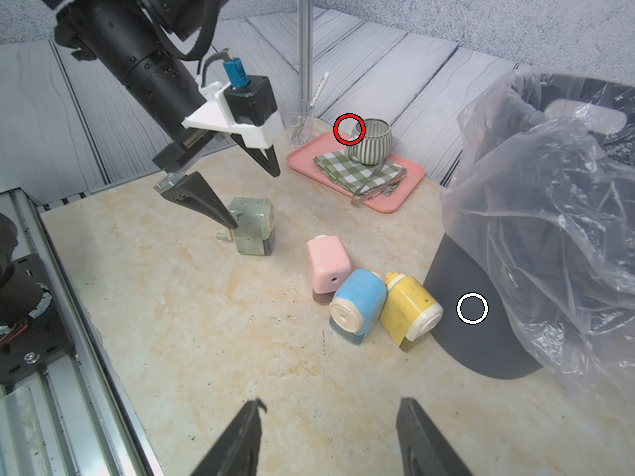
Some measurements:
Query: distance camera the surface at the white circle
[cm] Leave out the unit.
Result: 28.7
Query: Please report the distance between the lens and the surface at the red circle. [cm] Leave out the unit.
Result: 74.4
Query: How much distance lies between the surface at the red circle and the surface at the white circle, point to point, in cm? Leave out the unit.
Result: 58.2
